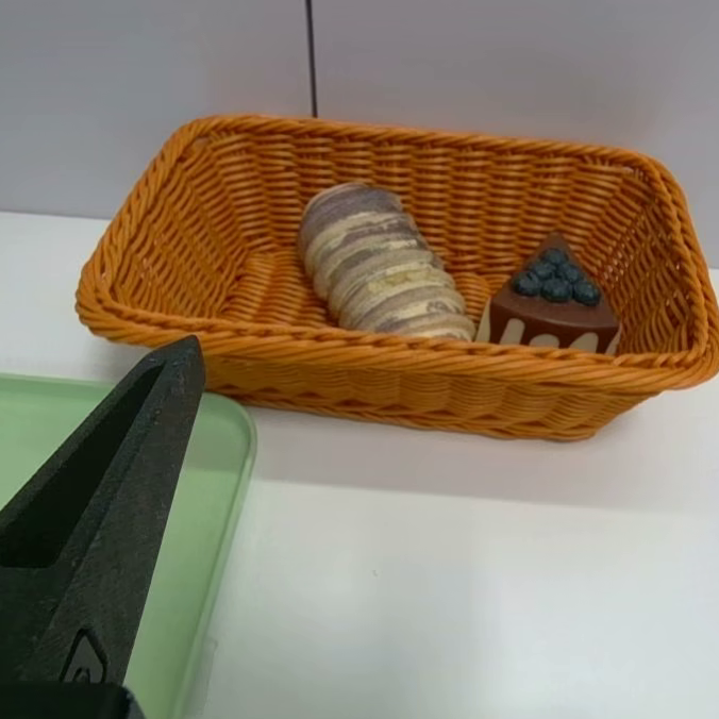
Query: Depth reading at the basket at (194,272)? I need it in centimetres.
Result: ~40.0 cm.
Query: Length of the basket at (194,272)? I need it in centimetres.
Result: ~29.7 cm.
